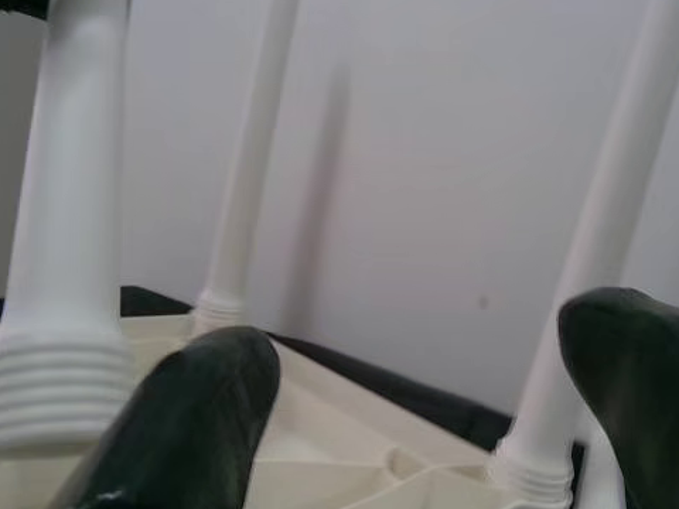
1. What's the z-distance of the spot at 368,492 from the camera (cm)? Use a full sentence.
Relative to the camera, the spot at 368,492 sits at a depth of 36.0 centimetres.
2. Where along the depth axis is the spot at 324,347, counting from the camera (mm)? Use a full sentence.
In this image, the depth of the spot at 324,347 is roughly 619 millimetres.
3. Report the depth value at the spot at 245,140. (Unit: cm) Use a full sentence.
The spot at 245,140 appears at a camera distance of 54.3 centimetres.
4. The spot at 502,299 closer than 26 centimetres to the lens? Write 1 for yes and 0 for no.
0
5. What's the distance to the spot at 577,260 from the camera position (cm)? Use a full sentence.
The spot at 577,260 has a depth from the camera of 33.4 centimetres.
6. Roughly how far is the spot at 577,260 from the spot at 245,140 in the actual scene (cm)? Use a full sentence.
The spot at 577,260 and the spot at 245,140 sit about 32.9 centimetres from each other.
